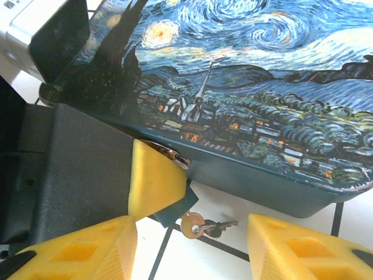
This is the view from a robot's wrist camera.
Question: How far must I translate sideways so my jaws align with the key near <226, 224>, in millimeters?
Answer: Right 25 mm.

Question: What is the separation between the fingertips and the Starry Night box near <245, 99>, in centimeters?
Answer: ~6.1 cm.

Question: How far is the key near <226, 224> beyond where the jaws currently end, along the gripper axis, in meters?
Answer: ~0.048 m.

